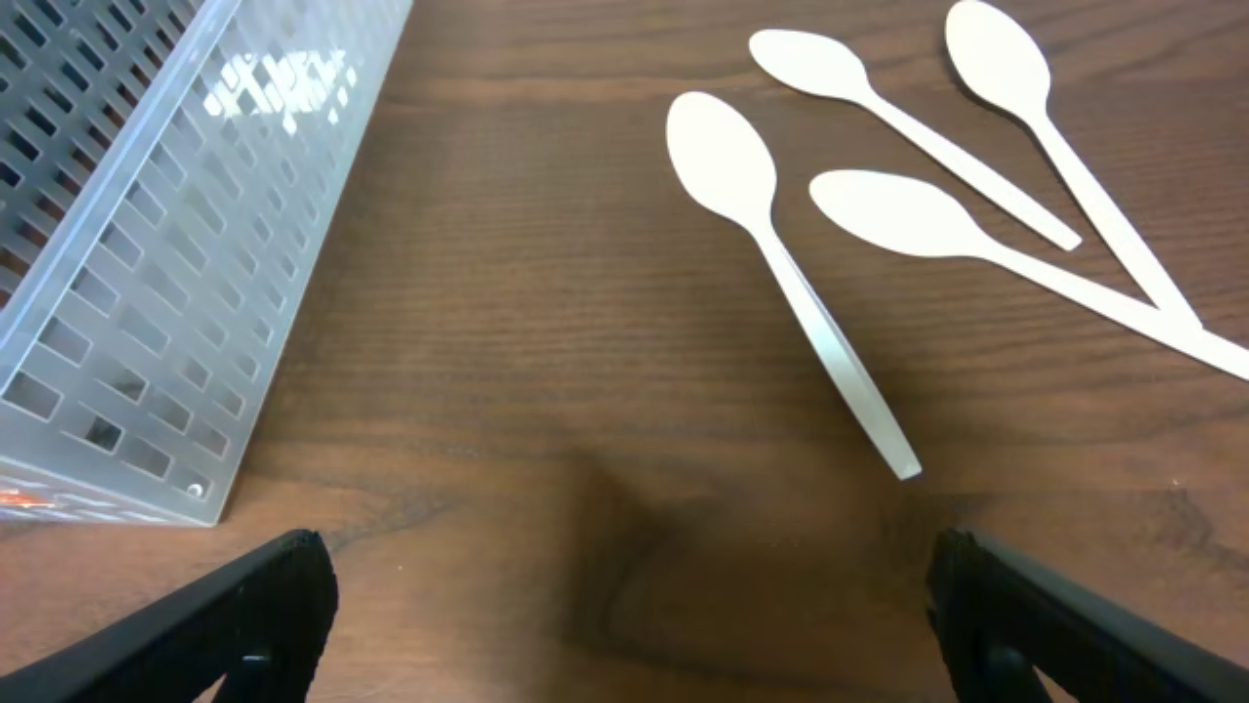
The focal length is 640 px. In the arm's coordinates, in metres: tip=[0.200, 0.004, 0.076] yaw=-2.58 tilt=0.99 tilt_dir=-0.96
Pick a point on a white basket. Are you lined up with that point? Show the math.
White basket: pixel (188, 104)
Where the gripper would land if lowered straight down: (641, 652)
Error right in the picture ≈ -0.123 m
Error up in the picture ≈ 0.129 m
Picture right, in the arm's axes = (cos(yaw), sin(yaw)) = (cos(-2.58), sin(-2.58)) = (-0.846, -0.533)
Picture up, in the arm's axes = (-sin(yaw), cos(yaw)) = (0.533, -0.846)
Move = error right * picture right + error up * picture up = -0.123 * (-0.846, -0.533) + 0.129 * (0.533, -0.846) = (0.173, -0.044) m
New position = tip + move = (0.200, 0.004) + (0.173, -0.044) = (0.373, -0.040) m
Length of the move = sqrt(0.173^2 + (-0.044)^2) = 0.179 m
Lined up (within 0.02 m)? 0.179 >= 0.02, so no
